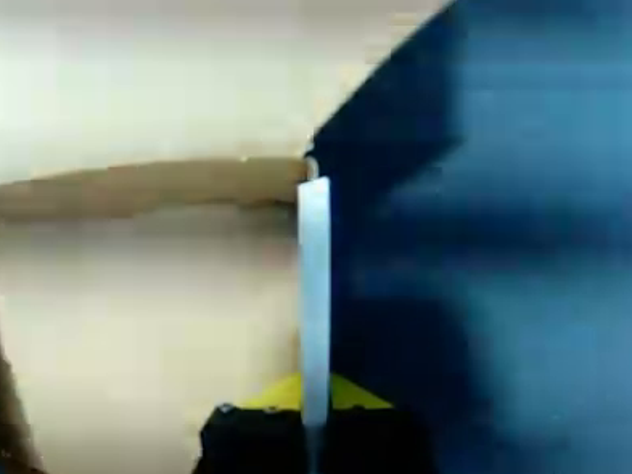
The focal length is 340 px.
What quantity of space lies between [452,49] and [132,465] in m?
0.21

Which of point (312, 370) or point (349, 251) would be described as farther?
point (349, 251)

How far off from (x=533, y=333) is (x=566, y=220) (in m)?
0.04

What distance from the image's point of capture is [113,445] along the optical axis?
0.338ft

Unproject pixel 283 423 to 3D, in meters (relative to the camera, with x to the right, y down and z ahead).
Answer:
(-0.007, 0.043, 0.068)

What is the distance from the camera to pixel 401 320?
100mm

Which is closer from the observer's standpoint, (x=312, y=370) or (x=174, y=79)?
(x=312, y=370)

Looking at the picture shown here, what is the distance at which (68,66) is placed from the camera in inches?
3.95

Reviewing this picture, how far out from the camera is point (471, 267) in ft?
0.33

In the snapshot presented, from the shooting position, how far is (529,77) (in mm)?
103

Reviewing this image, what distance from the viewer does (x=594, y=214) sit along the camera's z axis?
10.4 centimetres

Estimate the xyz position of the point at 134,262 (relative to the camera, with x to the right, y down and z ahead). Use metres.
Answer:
(-0.062, 0.009, 0.103)

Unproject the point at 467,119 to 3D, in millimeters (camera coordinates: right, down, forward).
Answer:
(53, -41, 105)

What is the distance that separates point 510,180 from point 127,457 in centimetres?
18.7

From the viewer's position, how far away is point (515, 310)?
104 mm

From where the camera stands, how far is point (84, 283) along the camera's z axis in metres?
0.10

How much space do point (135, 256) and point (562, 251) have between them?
6.12 inches

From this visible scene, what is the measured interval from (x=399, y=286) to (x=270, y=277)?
0.04m

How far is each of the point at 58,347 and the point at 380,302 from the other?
4.97 inches

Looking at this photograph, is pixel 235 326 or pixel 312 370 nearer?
pixel 312 370

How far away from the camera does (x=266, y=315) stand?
0.10m
